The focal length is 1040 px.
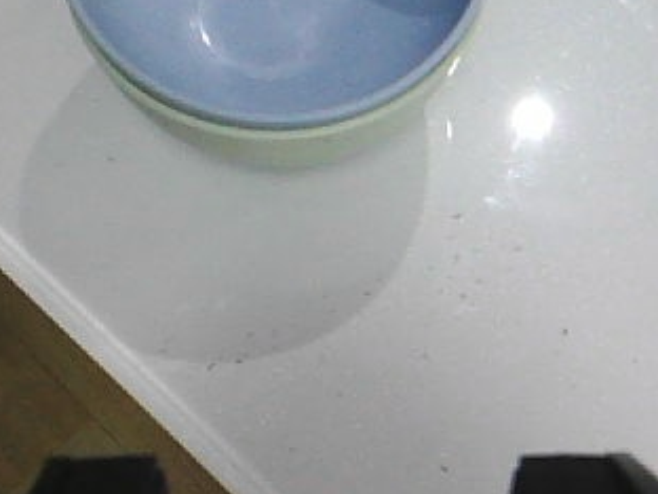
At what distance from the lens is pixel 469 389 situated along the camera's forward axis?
336mm

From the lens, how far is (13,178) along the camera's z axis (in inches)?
14.41

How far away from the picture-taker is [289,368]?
33.9 cm

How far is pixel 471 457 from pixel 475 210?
0.285 ft

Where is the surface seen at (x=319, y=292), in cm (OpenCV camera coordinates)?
(-0.3, 1.5, 35.0)

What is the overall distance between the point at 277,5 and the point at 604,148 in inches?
5.06

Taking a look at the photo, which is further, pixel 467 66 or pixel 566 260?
pixel 467 66

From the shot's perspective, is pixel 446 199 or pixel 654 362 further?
pixel 446 199

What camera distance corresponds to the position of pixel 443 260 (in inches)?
13.98

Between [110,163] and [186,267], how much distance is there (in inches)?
1.94

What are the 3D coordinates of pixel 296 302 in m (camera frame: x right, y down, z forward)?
(-0.011, 0.019, 0.348)

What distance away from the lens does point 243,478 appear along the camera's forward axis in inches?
12.78

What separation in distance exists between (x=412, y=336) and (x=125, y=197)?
11.1 centimetres

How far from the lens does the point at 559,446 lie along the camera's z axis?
0.329 m

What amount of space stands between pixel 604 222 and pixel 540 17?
87 millimetres

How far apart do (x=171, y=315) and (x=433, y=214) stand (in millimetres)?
97

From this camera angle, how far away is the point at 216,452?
32.8 cm

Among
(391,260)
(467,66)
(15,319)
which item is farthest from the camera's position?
(15,319)

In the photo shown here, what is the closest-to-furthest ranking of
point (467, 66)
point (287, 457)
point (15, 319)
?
point (287, 457) < point (467, 66) < point (15, 319)

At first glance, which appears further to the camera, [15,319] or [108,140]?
[15,319]

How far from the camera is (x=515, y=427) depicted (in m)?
0.332

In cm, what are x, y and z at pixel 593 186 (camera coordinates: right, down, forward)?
(9.3, -2.1, 36.7)

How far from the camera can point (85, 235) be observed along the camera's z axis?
35.7cm
